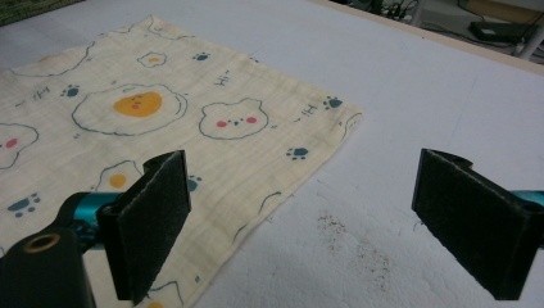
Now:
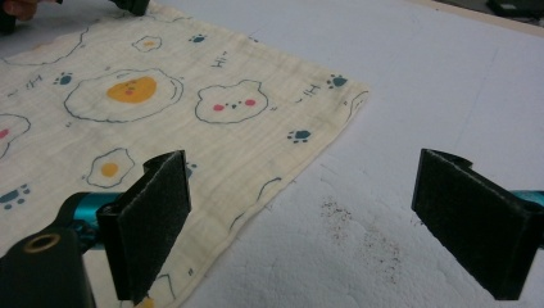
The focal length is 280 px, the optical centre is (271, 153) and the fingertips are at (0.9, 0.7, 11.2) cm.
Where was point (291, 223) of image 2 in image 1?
[290, 235]
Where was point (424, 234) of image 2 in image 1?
[410, 246]
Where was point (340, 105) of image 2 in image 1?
[336, 125]
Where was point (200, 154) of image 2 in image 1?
[205, 168]
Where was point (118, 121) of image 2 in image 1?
[125, 134]
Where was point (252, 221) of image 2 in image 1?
[253, 232]
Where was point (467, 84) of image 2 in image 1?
[450, 107]
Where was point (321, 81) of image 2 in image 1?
[318, 102]
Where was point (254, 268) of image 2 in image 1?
[256, 276]
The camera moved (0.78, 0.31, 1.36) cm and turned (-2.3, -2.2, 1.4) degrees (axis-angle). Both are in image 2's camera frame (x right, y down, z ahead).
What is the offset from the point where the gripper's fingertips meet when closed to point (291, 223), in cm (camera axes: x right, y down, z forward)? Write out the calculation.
Match in image 1: (290, 235)
Lens distortion: small
Without the rotation = (290, 235) rotated by (2.3, 2.2, -1.4) degrees = (302, 223)
Shift in x = 302 - 291 = 11 px
Pixels from centre = 302 - 271 = 31 px
Depth = (focal length * move right - pixels from centre * move ahead) / shift = (280 * 0.78 - 31 * 1.36) / 11 = (218.4 - 42.16) / 11 = 176.24 / 11 = 16.0 cm
Right of the camera = (x - centre x) * depth / focal length = (291 - 271) * 16.0 / 280 = 1.1 cm
Down from the camera = (y - centre y) * depth / focal length = (223 - 153) * 16.0 / 280 = 4.0 cm
From the fingertips = (right, down, depth) - fingertips = (1.1, 4.0, 16.0) - (0.9, 0.7, 11.2) = (0.2, 3.3, 4.8) cm
Would closing now pinch that exact spot? no
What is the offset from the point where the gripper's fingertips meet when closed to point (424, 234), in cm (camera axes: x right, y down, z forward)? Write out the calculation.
Match in image 1: (410, 246)
Lens distortion: small
Without the rotation = (410, 246) rotated by (2.3, 2.2, -1.4) degrees = (424, 232)
Shift in y = 232 - 234 = -2 px, too small to triangulate
Depth ~ 14.8 cm
Right of the camera = (x - centre x) * depth / focal length = (424 - 271) * 14.8 / 280 = 8.1 cm
Down from the camera = (y - centre y) * depth / focal length = (234 - 153) * 14.8 / 280 = 4.3 cm
From the fingertips = (right, down, depth) - fingertips = (8.1, 4.3, 14.8) - (0.9, 0.7, 11.2) = (7.2, 3.6, 3.6) cm
Would closing now pinch that exact spot? no
